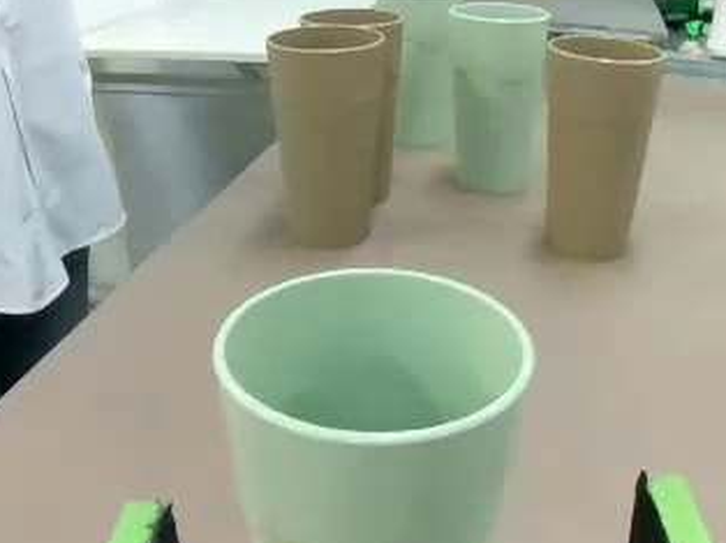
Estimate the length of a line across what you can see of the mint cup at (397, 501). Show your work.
Physical span: about 7.1 cm
Edges: (251, 530), (505, 481)
Span in the image = sqrt((505 - 251)^2 + (530 - 481)^2) = 259 px
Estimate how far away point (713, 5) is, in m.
2.199
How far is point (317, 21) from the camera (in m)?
0.711
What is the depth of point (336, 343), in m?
0.270
